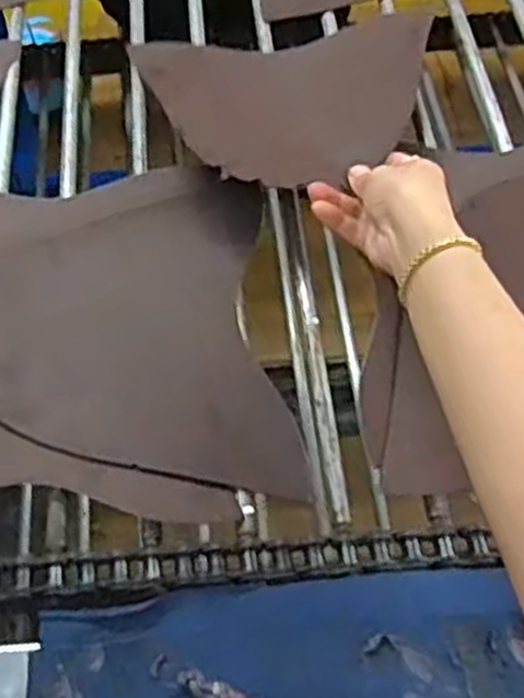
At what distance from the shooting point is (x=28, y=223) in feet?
2.057

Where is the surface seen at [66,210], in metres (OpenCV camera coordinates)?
(-0.149, -0.105, 0.635)

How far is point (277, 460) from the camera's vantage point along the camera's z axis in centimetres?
54.2

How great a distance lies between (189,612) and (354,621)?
0.290 feet

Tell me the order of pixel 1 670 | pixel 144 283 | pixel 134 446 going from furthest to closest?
pixel 144 283 → pixel 134 446 → pixel 1 670

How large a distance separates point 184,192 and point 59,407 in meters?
0.189

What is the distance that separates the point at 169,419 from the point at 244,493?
0.227 ft

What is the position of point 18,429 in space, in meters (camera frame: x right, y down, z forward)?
(-0.156, 0.051, 0.543)

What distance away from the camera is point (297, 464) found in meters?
0.540

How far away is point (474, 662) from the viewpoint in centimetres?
46.7

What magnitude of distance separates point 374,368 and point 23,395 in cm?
23.1

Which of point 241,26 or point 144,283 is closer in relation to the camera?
point 144,283

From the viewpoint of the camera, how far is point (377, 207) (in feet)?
1.763

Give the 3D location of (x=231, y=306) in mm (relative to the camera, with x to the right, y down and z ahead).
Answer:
(-22, -30, 596)

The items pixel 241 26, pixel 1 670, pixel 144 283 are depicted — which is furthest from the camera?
pixel 241 26

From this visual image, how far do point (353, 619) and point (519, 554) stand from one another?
0.119 meters

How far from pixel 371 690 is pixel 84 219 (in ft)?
1.215

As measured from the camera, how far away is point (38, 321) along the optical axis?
0.586 meters

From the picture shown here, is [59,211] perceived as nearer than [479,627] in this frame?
No

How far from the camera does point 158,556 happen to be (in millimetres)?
517

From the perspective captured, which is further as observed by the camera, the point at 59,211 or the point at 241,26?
the point at 241,26

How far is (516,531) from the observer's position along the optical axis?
39.3 cm

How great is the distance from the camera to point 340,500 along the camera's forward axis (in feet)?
1.761
